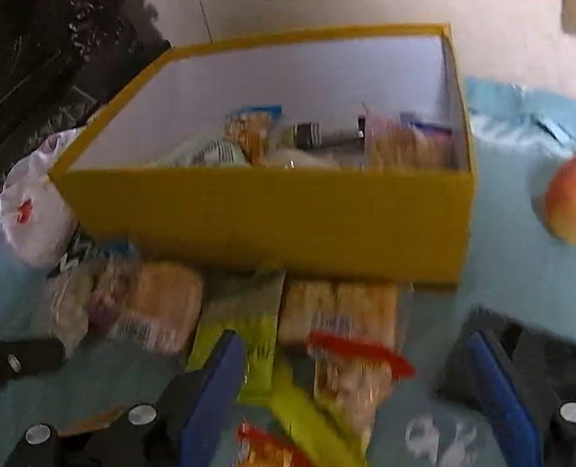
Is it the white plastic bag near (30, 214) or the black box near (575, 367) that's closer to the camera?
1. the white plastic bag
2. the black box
2

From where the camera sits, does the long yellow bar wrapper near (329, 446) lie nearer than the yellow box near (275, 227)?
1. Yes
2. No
1

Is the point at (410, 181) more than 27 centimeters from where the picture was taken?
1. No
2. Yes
1

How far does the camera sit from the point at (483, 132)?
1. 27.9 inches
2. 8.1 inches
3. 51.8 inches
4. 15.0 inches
4

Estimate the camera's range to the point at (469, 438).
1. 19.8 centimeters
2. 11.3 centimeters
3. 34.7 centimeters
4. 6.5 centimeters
1

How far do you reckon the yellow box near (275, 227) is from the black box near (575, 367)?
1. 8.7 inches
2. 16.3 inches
1

